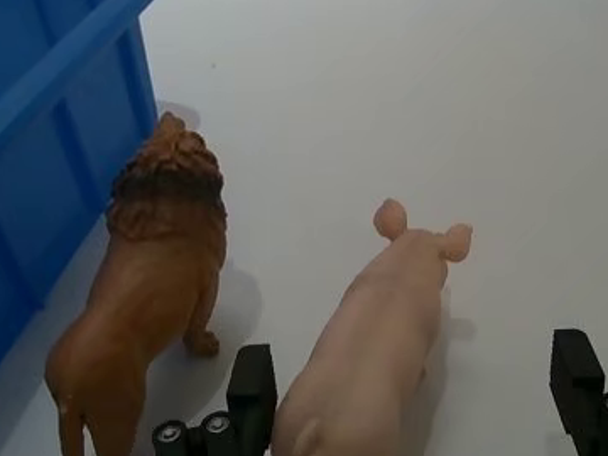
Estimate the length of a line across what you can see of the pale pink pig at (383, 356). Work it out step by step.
True span ≈ 3.0 cm
Edges: (321, 334), (423, 371)
Apparent span = √((423 − 321)² + (371 − 334)²) = 109 px
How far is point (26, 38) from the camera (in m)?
0.28
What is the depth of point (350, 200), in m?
0.28
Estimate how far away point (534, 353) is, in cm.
22.7
